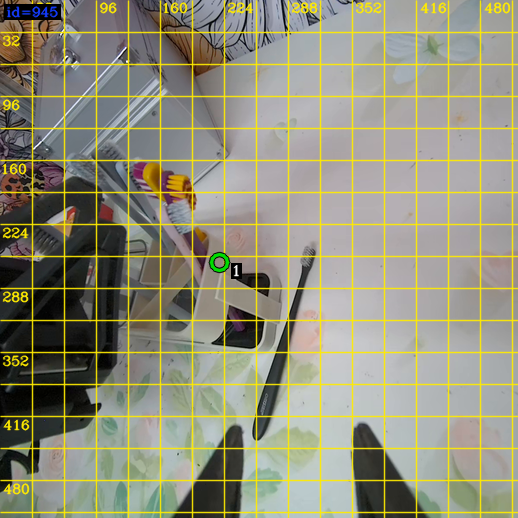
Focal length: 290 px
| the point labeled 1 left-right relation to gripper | Left. |
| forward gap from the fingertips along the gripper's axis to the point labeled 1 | 0.149 m. |
